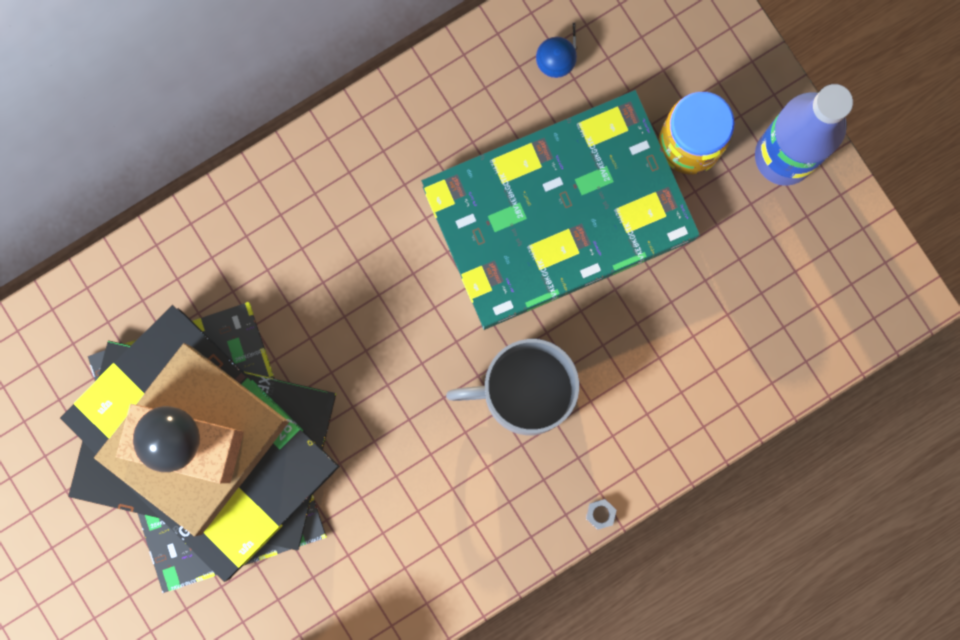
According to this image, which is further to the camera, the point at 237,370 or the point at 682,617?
the point at 682,617

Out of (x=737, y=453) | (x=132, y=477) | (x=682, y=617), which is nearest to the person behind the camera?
(x=132, y=477)

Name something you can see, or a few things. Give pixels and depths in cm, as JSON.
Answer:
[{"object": "nut", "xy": [608, 507], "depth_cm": 158.7}, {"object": "ball", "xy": [556, 57], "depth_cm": 160.4}]

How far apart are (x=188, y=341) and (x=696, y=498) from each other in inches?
38.62

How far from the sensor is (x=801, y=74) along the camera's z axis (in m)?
1.641

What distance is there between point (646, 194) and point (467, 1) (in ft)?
2.905

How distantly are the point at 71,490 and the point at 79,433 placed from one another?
63 mm

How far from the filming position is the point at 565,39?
5.300ft

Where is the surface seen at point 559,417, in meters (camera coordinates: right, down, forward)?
(0.076, 0.094, 1.605)

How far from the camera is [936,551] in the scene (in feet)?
7.599

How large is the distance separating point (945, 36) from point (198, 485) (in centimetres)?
138.8

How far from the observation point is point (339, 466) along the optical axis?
1581mm

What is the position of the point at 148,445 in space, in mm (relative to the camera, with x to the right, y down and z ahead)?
(-278, 105, 1399)

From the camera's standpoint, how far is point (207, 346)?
1.562 m

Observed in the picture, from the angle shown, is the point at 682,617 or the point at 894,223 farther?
the point at 682,617

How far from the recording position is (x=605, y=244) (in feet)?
5.215

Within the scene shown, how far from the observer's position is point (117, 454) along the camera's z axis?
1.453 metres

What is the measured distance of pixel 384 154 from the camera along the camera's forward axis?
1.635m
